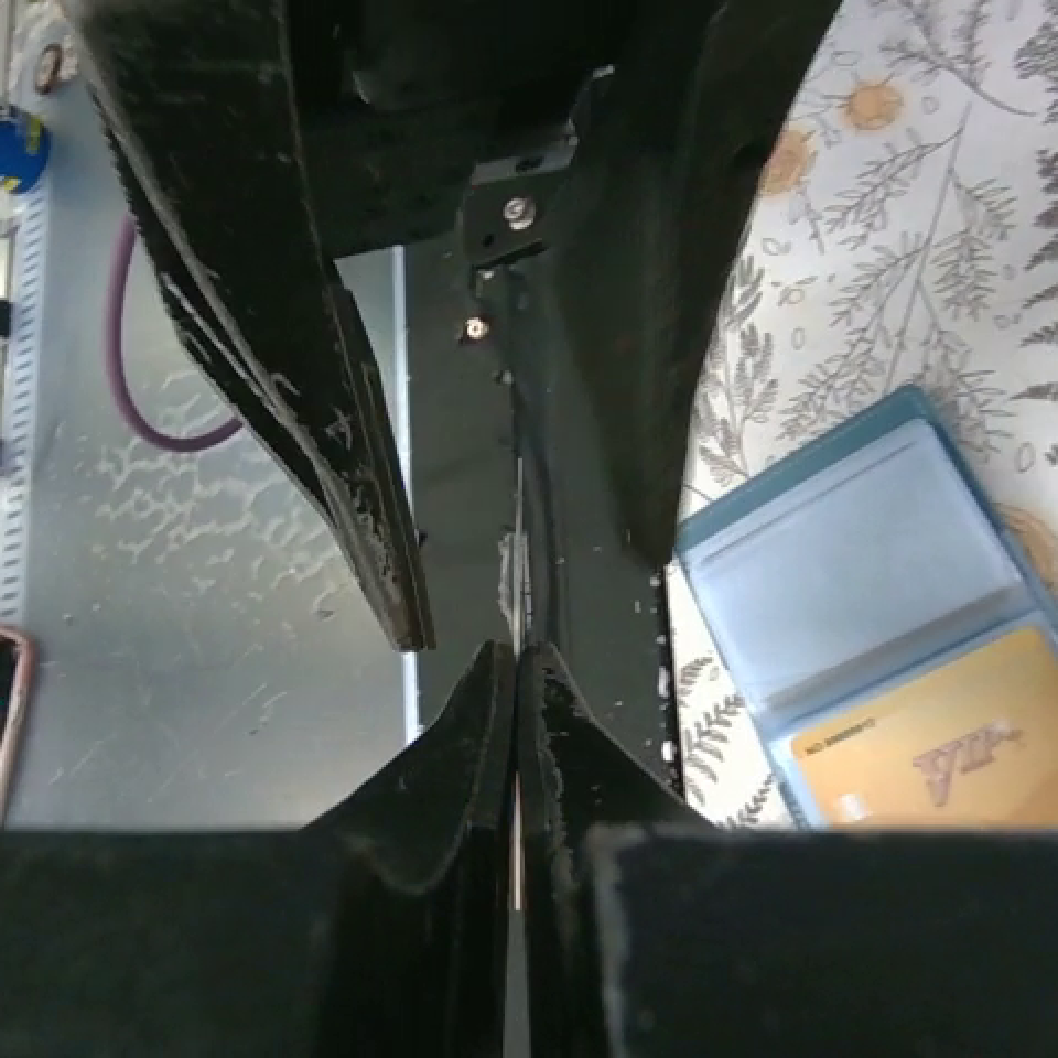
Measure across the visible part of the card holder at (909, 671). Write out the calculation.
Physical size: about 10.0 cm
Opposite edges: (781, 777), (1055, 608)
Apparent size = sqrt((1055 - 781)^2 + (777 - 608)^2) = 322 px
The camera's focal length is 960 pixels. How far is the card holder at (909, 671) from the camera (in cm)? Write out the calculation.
Depth = focal length * physical size / apparent size = 960 * 10.0 / 322 = 29.8 cm
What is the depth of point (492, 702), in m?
0.110
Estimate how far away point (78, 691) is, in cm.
57.6
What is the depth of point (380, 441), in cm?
15.7
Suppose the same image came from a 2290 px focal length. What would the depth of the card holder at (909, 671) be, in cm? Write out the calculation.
Depth = focal length * physical size / apparent size = 2290 * 10.0 / 322 = 71.1 cm
